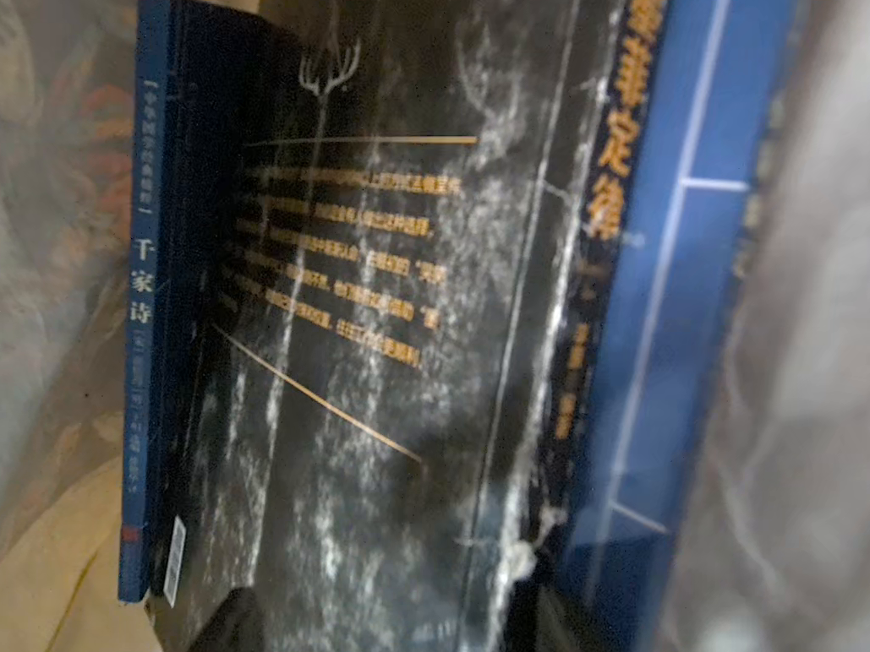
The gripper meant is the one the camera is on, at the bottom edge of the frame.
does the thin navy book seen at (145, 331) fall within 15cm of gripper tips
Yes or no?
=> yes
